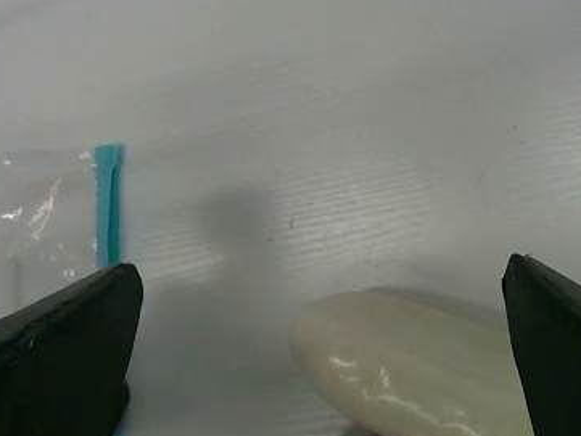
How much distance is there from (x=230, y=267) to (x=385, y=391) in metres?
0.111

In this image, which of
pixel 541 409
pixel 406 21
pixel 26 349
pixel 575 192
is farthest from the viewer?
pixel 406 21

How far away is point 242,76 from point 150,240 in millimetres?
99

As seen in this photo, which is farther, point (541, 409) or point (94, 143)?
point (94, 143)

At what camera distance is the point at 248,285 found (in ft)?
1.064

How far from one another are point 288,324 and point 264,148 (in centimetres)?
8.8

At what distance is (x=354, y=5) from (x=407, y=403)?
0.609ft

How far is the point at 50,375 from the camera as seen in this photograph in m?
0.109

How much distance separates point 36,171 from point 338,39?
0.623ft

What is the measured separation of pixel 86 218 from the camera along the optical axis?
360 millimetres

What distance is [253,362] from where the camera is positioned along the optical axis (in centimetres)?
32.2

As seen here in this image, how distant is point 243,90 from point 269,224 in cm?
7.0

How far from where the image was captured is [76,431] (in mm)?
119

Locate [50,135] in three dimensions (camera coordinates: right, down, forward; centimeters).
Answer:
(-13.5, -4.7, 36.9)

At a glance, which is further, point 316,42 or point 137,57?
point 137,57

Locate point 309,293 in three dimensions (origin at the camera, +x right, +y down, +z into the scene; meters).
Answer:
(0.010, 0.037, 0.312)

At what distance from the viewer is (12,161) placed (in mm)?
379

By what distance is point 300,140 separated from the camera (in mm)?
315

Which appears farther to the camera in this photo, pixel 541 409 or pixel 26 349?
pixel 541 409

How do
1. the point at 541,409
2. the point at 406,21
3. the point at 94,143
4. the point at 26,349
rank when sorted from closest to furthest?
the point at 26,349
the point at 541,409
the point at 406,21
the point at 94,143

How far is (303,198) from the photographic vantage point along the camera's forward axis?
1.030ft

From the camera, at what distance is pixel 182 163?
0.339 meters

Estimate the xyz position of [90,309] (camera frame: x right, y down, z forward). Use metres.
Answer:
(-0.038, 0.017, 0.125)
